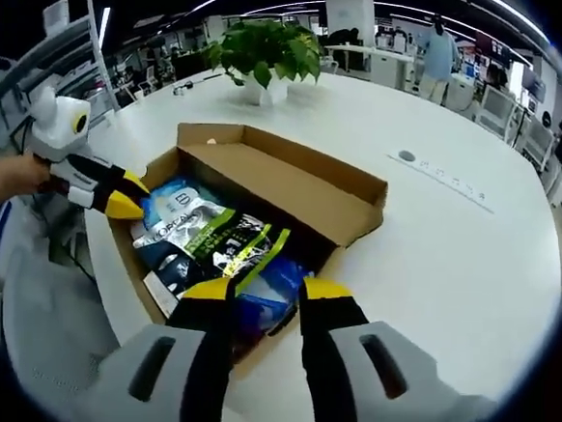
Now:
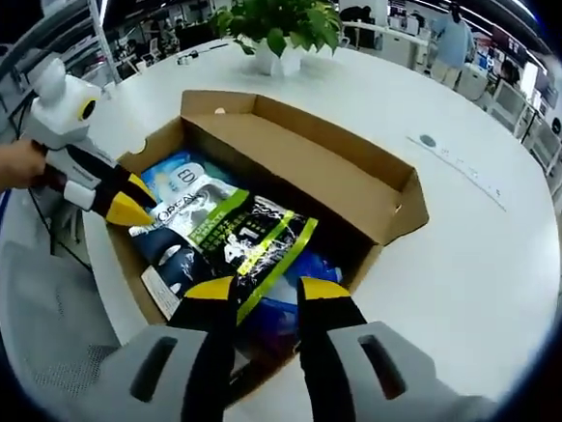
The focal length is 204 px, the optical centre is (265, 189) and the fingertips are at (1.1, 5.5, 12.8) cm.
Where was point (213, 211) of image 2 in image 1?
[205, 227]
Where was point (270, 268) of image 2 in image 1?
[249, 269]
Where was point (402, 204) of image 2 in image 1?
[371, 213]
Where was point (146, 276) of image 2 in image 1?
[147, 280]
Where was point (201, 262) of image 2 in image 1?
[194, 266]
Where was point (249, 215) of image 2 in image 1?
[234, 229]
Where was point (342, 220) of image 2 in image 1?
[310, 229]
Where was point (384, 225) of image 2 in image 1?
[350, 231]
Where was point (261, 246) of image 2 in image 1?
[243, 253]
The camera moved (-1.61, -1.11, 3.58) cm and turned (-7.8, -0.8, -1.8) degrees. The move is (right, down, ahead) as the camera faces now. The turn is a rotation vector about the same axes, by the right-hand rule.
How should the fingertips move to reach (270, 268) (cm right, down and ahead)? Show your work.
Match in image 1: (249, 269)
Lens distortion: small
Corrected for the turn = (249, 269) rotated by (7.8, 0.8, 1.8) degrees = (251, 238)
Disparity in y = 238 - 268 = -30 px
Pixels from centre = 238 - 189 = 49 px
Depth = (focal length · move down - pixels from centre · move ahead) / disparity = (204 · (-1.11) - 49 · 3.58) / (-30) = (-226.44 - 175.42) / (-30) = -401.86 / (-30) = 13.4 cm
Right of the camera ≈ 0.3 cm
Down from the camera ≈ 5.5 cm
From the fingertips = (right, down, depth) - fingertips = (0.3, 5.5, 13.4) - (1.1, 5.5, 12.8) = (-0.8, 0.0, 0.6) cm
Would closing now pinch that exact spot? maybe
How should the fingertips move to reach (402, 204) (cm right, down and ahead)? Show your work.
Match in image 1: (371, 213)
Lens distortion: too large to triangulate
Estimated depth ≈ 17.3 cm
Right of the camera ≈ 13.8 cm
Down from the camera ≈ 1.5 cm
From the fingertips = (right, down, depth) - fingertips = (13.8, 1.5, 17.3) - (1.1, 5.5, 12.8) = (12.7, -4.0, 4.5) cm
Would closing now pinch that exact spot? no
